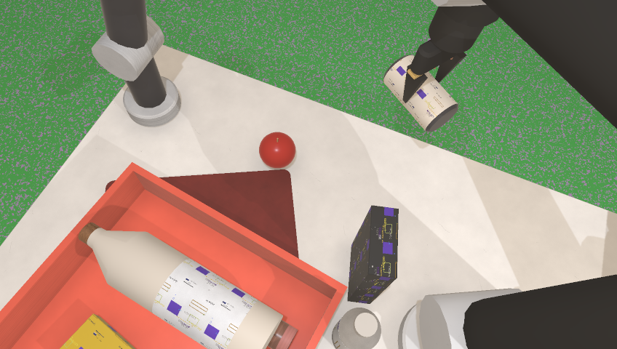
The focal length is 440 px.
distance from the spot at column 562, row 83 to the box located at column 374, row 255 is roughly 174.5 centimetres
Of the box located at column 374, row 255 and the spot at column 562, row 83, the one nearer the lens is the box located at column 374, row 255.
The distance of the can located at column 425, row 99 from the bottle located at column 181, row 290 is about 46.2 centimetres.
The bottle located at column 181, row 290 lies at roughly 57.7 centimetres from the camera.
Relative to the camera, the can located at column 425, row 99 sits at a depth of 69.8 centimetres.
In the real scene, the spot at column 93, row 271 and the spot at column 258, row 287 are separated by 26.7 centimetres, point to point.
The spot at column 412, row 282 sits 73.8 centimetres from the camera.
